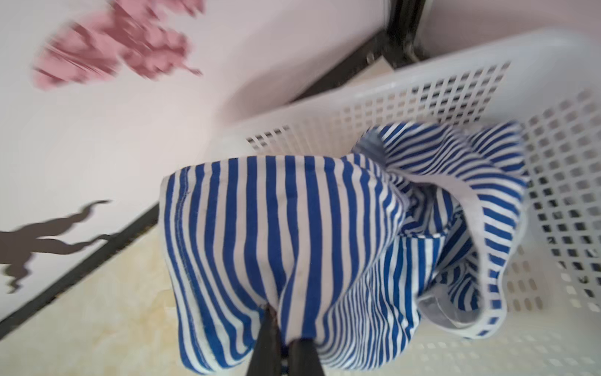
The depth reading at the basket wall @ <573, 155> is 22 cm.
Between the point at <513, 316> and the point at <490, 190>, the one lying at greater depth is the point at <513, 316>.
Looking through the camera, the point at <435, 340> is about 29 cm away.
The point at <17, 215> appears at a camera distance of 30 cm.
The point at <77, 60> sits 21 cm from the camera.
